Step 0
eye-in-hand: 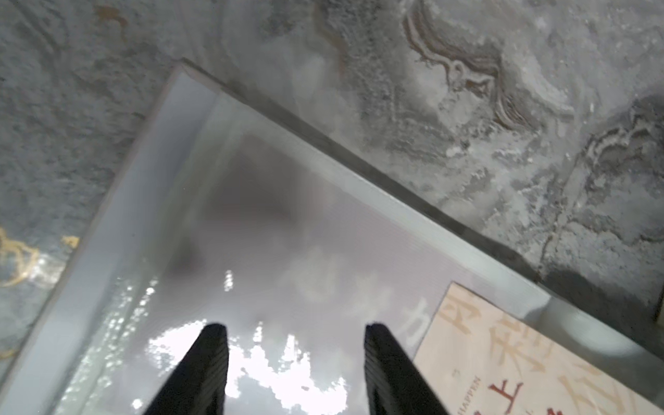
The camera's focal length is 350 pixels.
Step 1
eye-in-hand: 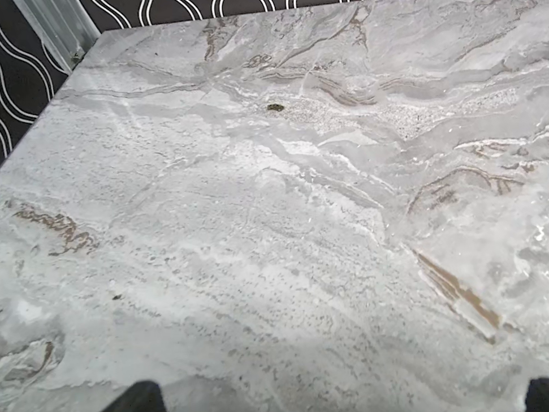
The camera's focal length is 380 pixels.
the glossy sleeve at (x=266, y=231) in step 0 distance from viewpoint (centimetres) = 12
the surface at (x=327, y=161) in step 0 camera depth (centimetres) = 12
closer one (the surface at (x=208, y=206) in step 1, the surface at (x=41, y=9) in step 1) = surface at (x=208, y=206) in step 1
